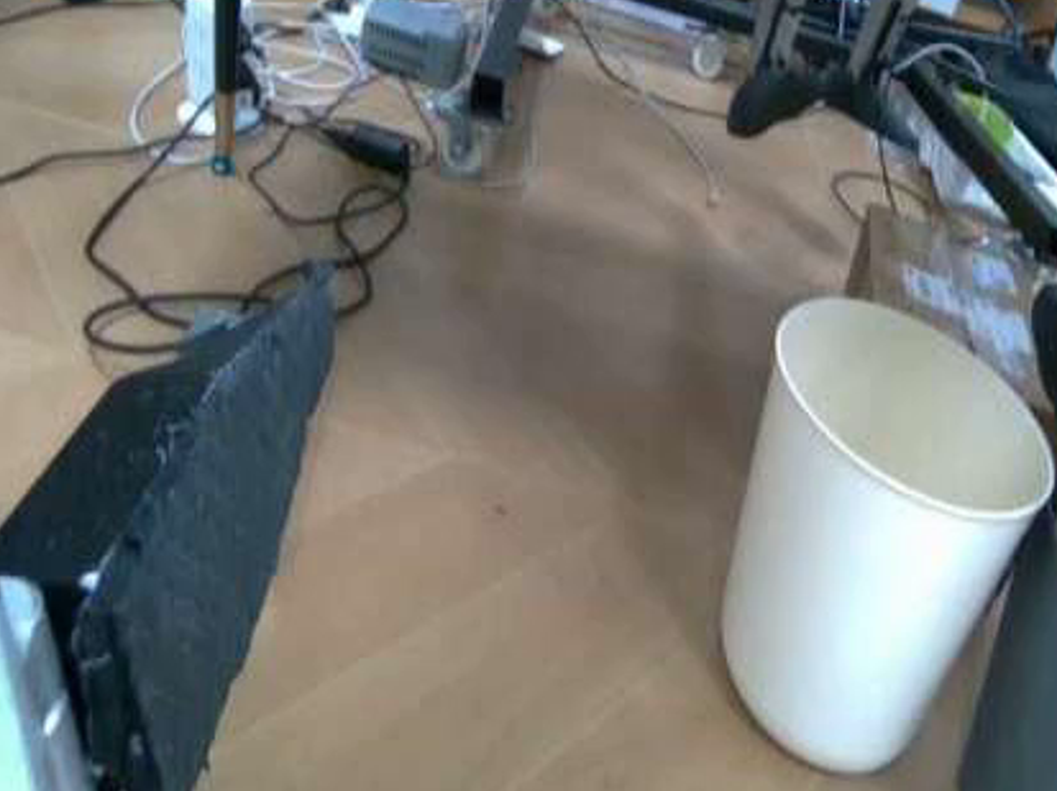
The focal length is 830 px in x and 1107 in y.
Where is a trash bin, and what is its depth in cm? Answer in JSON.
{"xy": [914, 531], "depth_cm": 58.1}
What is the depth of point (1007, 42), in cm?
201.8
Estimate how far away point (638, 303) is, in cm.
119.9
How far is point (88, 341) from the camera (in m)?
0.884
